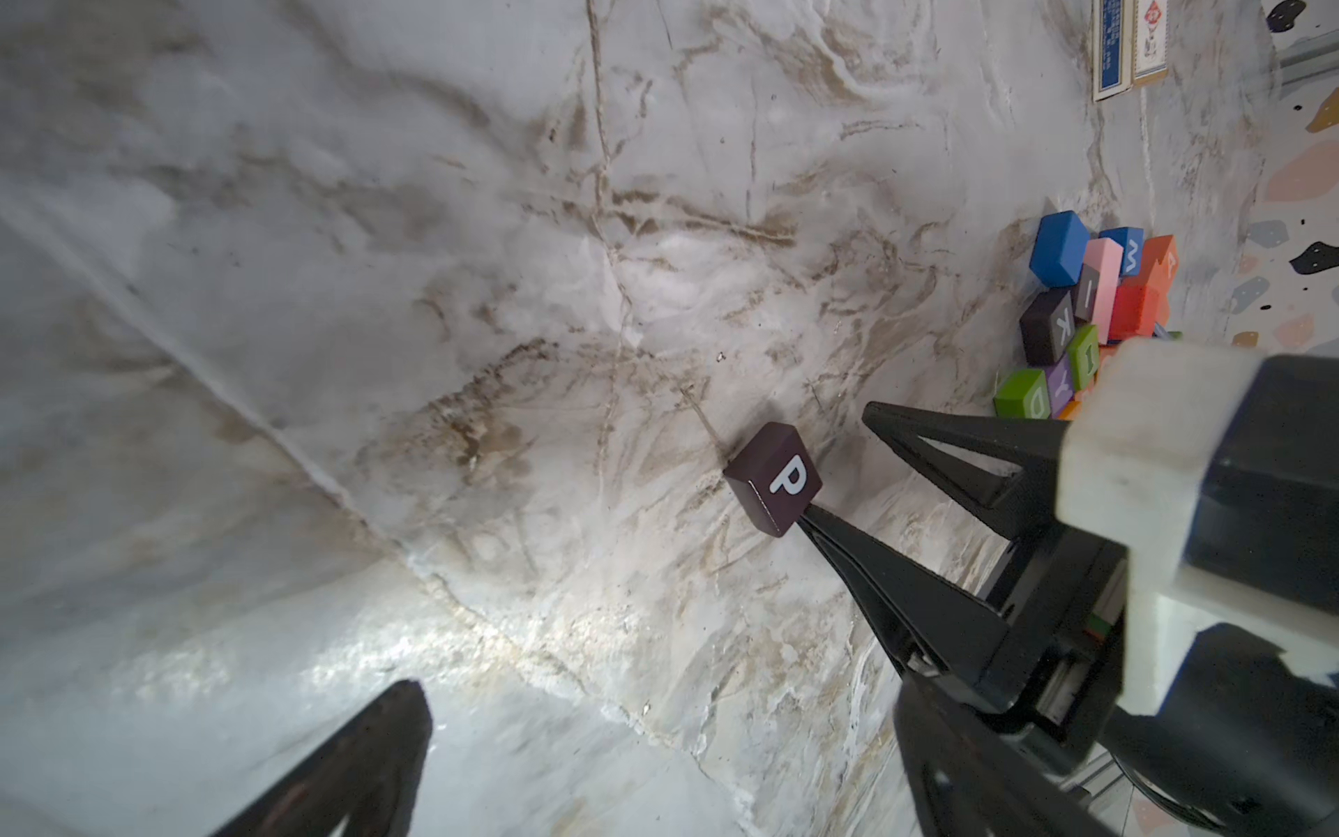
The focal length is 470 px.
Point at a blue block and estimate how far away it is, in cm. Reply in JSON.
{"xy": [1062, 234], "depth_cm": 26.7}
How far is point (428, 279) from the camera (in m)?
0.12
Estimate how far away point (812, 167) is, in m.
0.18
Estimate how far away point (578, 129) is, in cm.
13.6
